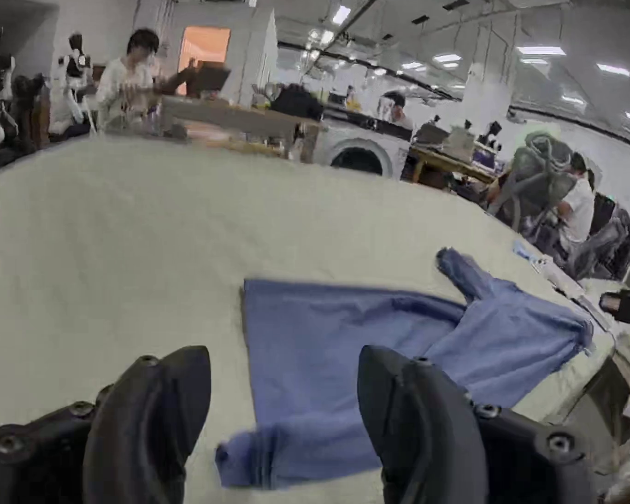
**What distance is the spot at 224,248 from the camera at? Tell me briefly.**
That's 42.4cm.

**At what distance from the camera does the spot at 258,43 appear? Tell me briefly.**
It's 463.5cm away.

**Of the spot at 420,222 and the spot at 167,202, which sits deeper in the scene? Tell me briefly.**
The spot at 420,222 sits farther back.

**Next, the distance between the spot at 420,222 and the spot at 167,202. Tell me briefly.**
It's about 74.2cm.

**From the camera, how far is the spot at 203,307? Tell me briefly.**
The depth is 30.0cm.

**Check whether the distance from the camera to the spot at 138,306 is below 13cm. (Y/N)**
N.

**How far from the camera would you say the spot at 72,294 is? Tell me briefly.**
Depth: 23.2cm.

